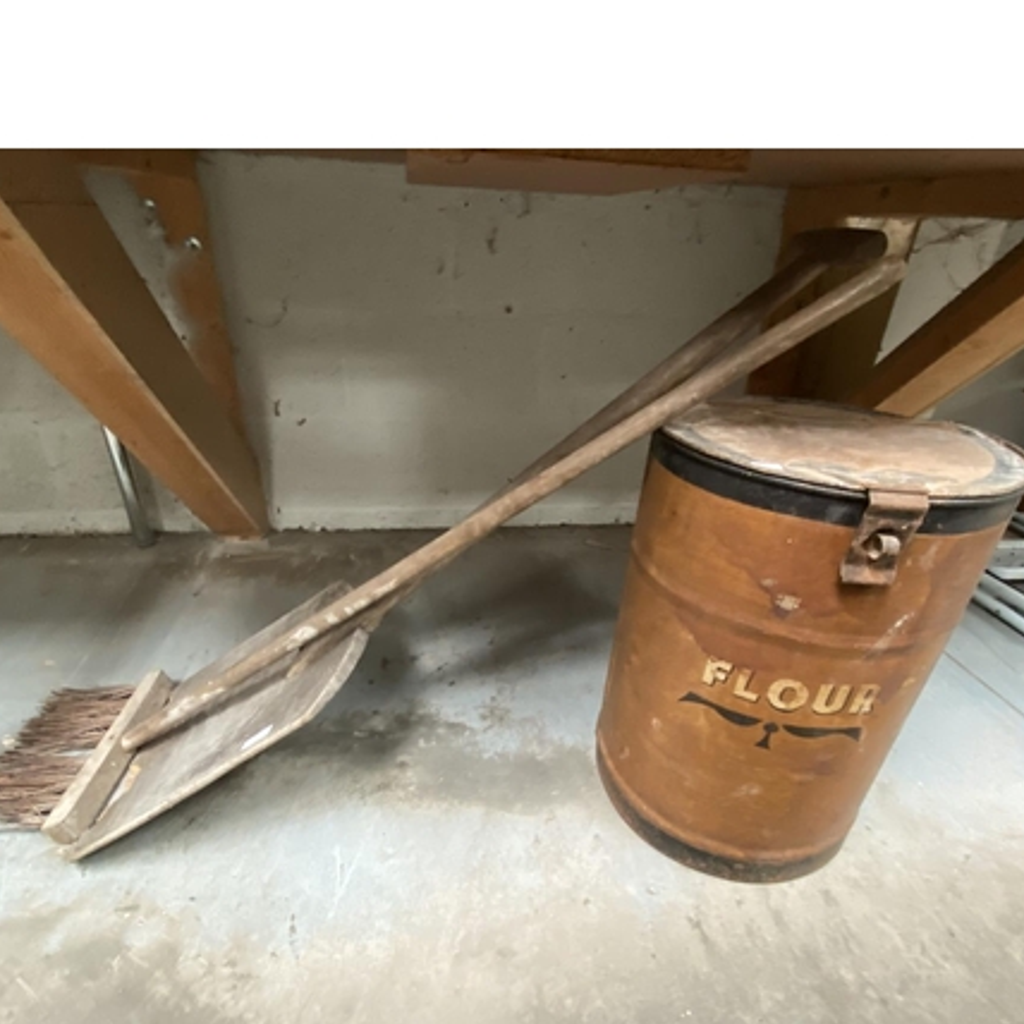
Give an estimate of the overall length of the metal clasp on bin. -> 9.6 centimetres
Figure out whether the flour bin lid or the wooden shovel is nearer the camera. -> the flour bin lid
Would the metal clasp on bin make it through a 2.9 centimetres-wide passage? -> no
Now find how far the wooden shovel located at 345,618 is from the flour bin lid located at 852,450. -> 60.3 centimetres
